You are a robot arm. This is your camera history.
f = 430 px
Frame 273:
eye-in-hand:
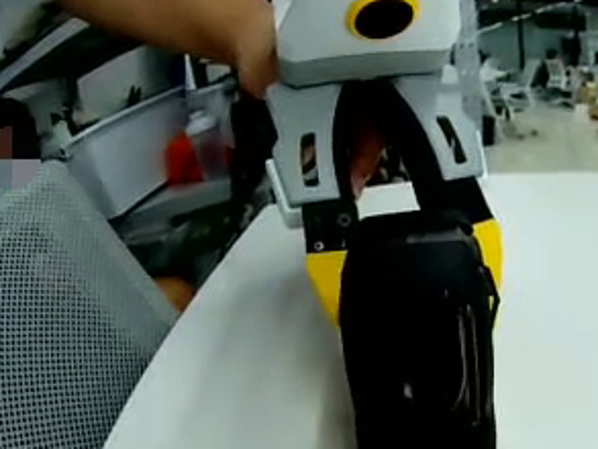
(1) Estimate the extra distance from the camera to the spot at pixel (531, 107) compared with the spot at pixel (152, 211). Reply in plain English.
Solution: The spot at pixel (531, 107) is farther from the camera than the spot at pixel (152, 211) by 310.4 cm.
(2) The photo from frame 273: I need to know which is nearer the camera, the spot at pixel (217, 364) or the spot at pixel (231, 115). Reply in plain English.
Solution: Checking the spot at pixel (217, 364) against the spot at pixel (231, 115), the one with less depth is the spot at pixel (217, 364).
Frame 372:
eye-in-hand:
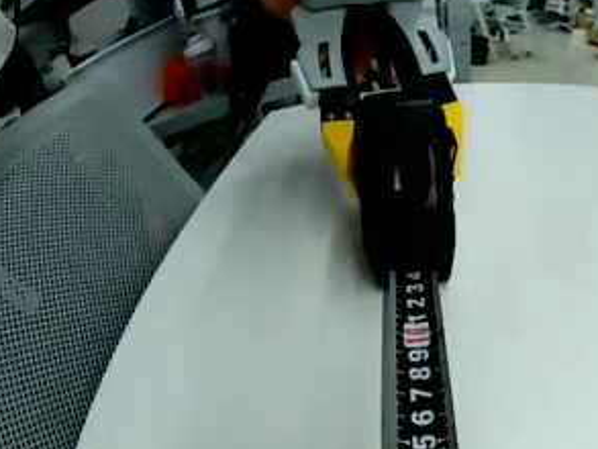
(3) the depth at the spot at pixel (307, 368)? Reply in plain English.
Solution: The range from the camera to the spot at pixel (307, 368) is 17.8 cm.
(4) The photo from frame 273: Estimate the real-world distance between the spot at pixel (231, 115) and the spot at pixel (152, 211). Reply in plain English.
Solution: The spot at pixel (152, 211) lies at a distance from the spot at pixel (231, 115) of about 31.7 cm.
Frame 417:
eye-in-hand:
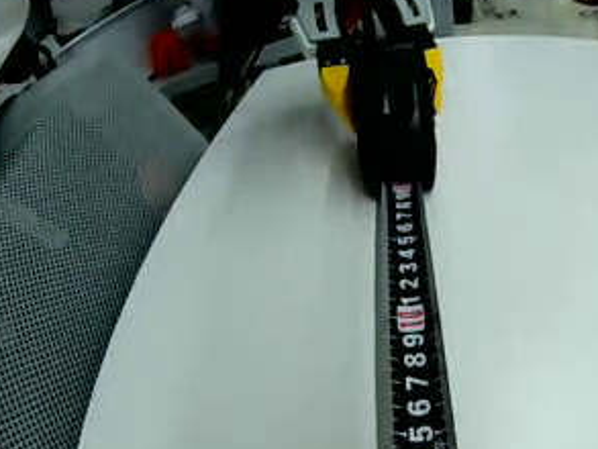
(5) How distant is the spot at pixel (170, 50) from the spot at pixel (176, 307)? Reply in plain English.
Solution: Straight-line distance, the spot at pixel (176, 307) to the spot at pixel (170, 50): 114.7 cm.
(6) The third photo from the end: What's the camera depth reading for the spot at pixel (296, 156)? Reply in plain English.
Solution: The camera is separated from the spot at pixel (296, 156) by 18.9 cm.
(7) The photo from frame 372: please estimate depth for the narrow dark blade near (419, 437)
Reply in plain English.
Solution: In camera coordinates, the narrow dark blade near (419, 437) has a depth of 12.3 cm.
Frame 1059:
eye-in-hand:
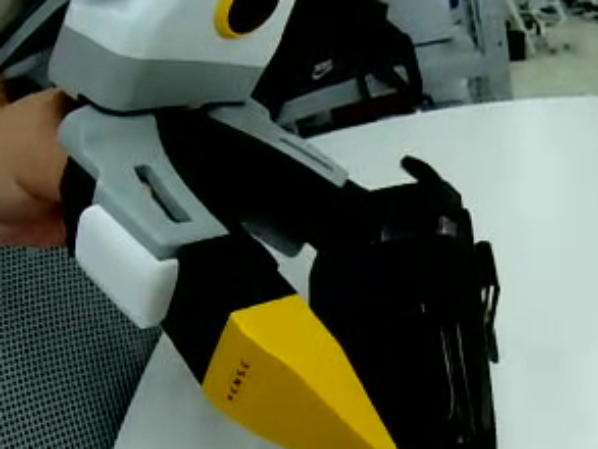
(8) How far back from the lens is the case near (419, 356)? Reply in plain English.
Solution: Measured from the camera, the case near (419, 356) is 10.0 cm away.
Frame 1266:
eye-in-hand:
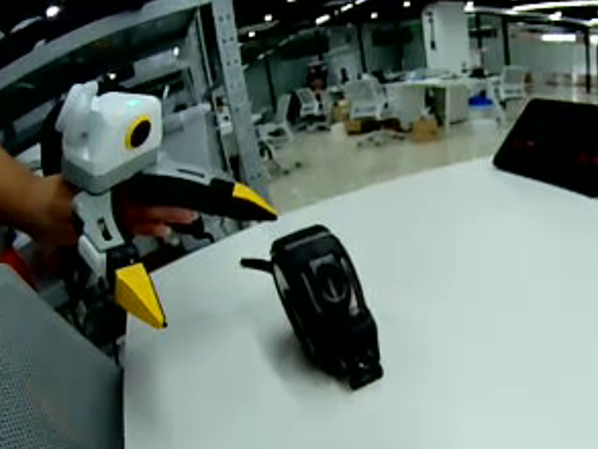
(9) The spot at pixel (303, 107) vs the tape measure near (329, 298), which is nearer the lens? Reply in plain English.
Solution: Of the spot at pixel (303, 107) and the tape measure near (329, 298), the camera is closer to the tape measure near (329, 298).
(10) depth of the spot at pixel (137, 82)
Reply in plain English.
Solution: The camera is separated from the spot at pixel (137, 82) by 206.5 cm.
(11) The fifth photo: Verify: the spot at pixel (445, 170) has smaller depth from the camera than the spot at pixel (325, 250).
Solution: Nope
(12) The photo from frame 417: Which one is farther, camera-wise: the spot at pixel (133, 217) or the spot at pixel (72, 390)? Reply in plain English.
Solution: Comparing how far the spot at pixel (133, 217) and the spot at pixel (72, 390) are from the camera, the farther is the spot at pixel (133, 217).
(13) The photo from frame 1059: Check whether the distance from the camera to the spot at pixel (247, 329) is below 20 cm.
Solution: Yep
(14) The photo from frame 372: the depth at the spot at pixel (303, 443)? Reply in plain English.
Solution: The spot at pixel (303, 443) has a depth from the camera of 14.8 cm.
